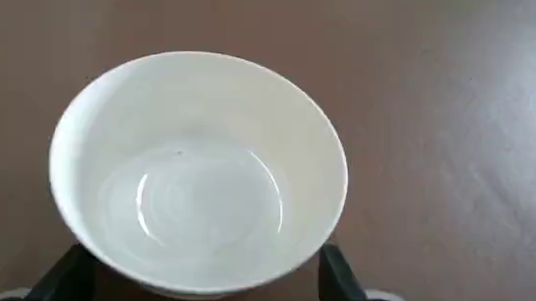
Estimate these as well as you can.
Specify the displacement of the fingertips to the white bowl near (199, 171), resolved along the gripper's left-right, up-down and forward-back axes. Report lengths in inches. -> left: 0.3 in, up: 0.9 in and forward: 1.8 in
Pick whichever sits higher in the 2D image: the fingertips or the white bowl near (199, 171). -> the white bowl near (199, 171)
